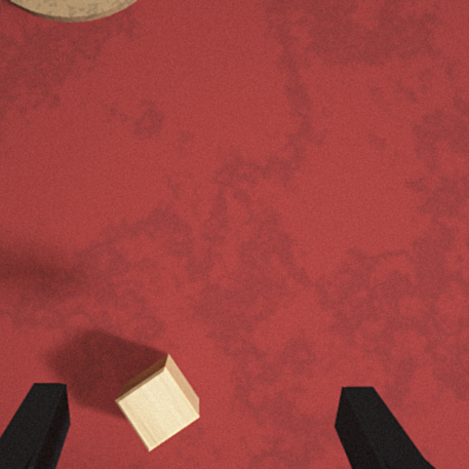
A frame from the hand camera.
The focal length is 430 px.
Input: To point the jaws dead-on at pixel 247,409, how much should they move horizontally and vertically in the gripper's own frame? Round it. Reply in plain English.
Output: Just 2 cm right and 5 cm down.
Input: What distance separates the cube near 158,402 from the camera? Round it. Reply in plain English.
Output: It's roughly 16 cm from the lens.
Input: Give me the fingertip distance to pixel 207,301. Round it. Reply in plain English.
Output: Around 7 cm, I'd say.
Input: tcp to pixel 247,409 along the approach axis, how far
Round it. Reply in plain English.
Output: 5 cm more.
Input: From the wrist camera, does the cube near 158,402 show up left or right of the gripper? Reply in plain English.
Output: Looks like left.
